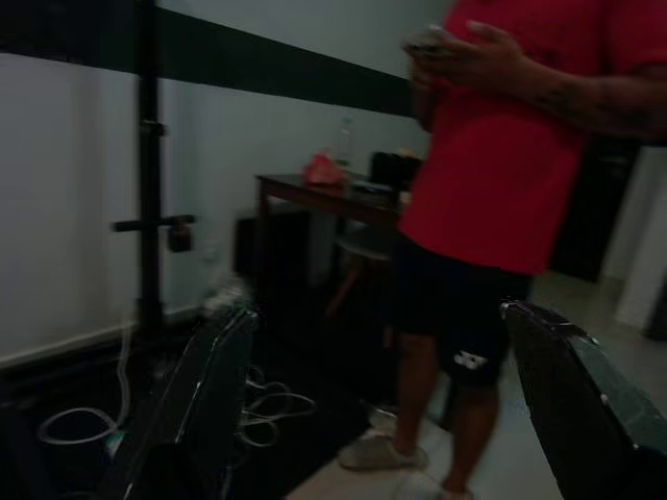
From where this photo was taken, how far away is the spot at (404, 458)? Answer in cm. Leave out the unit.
115.3
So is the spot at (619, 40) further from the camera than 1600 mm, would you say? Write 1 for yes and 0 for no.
0
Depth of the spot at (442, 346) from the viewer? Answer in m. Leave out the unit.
0.887
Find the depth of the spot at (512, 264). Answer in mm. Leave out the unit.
799
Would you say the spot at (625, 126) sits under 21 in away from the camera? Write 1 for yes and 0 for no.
0
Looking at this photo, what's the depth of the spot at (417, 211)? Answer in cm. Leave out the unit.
91.0
